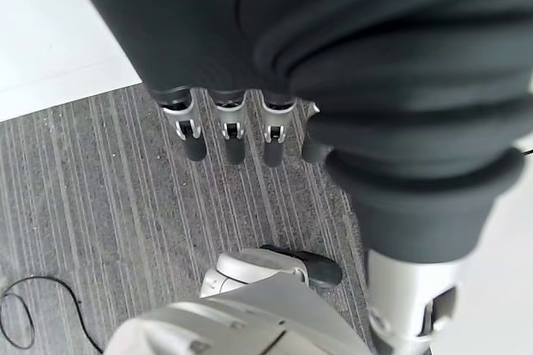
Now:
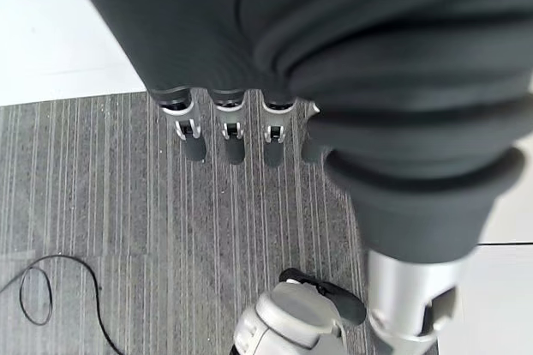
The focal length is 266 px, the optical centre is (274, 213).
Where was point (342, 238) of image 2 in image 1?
[308, 207]
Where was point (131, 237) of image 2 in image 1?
[101, 245]
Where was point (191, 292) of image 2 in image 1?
[172, 288]
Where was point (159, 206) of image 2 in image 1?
[123, 209]
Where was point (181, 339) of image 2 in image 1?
hidden
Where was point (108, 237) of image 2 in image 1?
[77, 250]
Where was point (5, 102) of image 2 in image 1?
out of view
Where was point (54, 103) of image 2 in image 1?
out of view
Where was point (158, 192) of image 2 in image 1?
[120, 196]
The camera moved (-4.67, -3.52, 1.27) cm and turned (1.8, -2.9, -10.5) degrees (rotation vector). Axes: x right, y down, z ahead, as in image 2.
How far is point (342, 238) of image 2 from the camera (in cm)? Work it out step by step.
In image 1: (308, 207)
Lens distortion: small
Without the rotation = (308, 207) rotated by (-1.8, 2.9, 10.5) degrees = (321, 223)
Disparity in x = 321 - 342 = -21 px
Pixels from centre = 321 - 274 = 47 px
Depth = (focal length × move right - pixels from centre × move ahead) / disparity = (266 × (-4.67) - 47 × 1.27) / (-21) = (-1242.22 - 59.69) / (-21) = -1301.91 / (-21) = 62.0 cm
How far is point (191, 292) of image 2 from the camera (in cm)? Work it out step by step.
In image 1: (172, 288)
Lens distortion: small
Without the rotation = (172, 288) rotated by (-1.8, 2.9, 10.5) degrees = (174, 277)
Disparity in x = 174 - 191 = -17 px
Pixels from centre = 174 - 274 = -100 px
Depth = (focal length × move right - pixels from centre × move ahead) / disparity = (266 × (-4.67) - (-100) × 1.27) / (-17) = (-1242.22 - (-127)) / (-17) = -1115.22 / (-17) = 65.6 cm
